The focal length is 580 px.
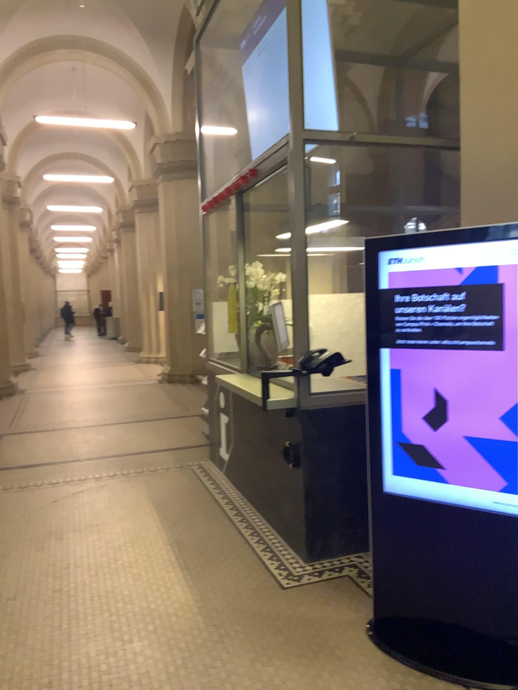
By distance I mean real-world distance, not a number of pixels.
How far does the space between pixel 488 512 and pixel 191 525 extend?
2.20 metres

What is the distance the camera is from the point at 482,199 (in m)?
2.93

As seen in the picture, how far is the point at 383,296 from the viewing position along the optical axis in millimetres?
2615

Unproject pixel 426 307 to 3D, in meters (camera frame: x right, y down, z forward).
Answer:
(0.73, -0.13, 2.48)

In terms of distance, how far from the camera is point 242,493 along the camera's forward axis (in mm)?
4527

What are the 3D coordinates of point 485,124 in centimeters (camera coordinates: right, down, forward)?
(113, -106, 285)

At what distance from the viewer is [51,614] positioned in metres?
2.88

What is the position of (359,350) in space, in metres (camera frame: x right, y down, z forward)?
(0.61, 0.08, 3.46)

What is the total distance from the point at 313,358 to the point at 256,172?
1.37 m

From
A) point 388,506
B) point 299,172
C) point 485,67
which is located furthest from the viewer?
point 299,172

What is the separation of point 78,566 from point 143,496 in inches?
45.8

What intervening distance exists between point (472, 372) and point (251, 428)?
2193 mm

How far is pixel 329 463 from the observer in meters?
3.42

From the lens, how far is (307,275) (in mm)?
3322

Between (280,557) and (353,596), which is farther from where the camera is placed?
(280,557)

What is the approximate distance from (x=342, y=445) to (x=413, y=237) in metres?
1.45

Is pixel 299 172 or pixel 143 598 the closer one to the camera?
pixel 143 598

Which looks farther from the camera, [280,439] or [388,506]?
[280,439]

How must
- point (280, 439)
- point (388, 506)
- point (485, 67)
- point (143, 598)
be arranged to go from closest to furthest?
1. point (388, 506)
2. point (485, 67)
3. point (143, 598)
4. point (280, 439)

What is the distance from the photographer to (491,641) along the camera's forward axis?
237 cm

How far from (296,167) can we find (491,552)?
2.21 metres

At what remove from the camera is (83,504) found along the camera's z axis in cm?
438

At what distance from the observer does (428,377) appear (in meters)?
2.51
